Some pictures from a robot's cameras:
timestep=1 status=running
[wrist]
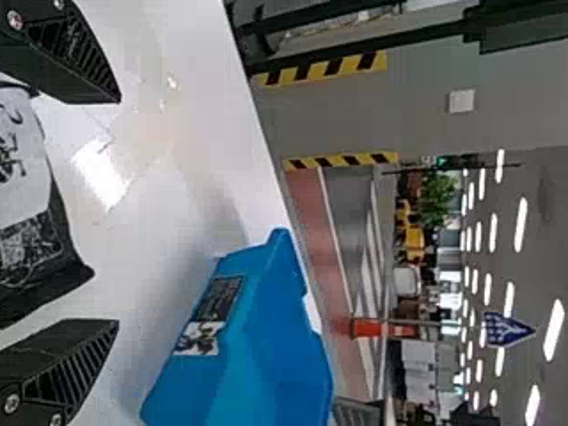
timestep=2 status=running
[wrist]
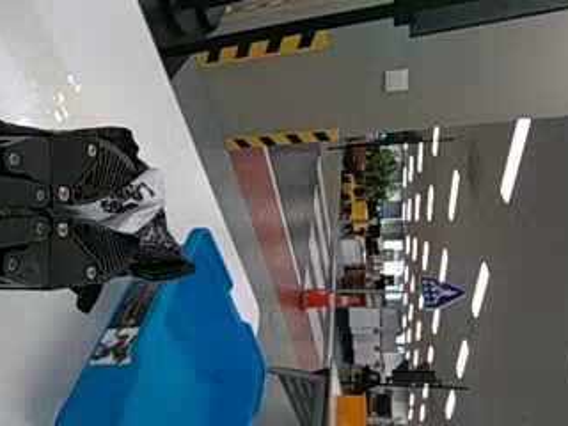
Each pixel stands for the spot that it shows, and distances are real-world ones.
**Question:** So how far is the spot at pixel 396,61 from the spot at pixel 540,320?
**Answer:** roughly 3.29 m

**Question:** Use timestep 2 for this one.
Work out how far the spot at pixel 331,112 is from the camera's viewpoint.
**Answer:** roughly 2.48 m

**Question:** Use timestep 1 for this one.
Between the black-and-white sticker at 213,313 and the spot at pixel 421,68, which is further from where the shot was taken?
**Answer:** the spot at pixel 421,68

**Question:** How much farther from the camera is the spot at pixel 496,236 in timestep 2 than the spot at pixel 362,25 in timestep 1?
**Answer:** 2.47 m

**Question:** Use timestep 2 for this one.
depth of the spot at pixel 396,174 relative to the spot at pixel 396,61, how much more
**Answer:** roughly 5.59 m

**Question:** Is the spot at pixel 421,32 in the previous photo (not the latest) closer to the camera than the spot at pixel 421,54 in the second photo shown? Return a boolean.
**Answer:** true

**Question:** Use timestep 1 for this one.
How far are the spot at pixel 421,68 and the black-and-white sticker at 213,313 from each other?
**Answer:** roughly 2.20 m

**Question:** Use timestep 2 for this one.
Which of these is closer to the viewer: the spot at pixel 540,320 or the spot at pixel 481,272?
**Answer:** the spot at pixel 540,320

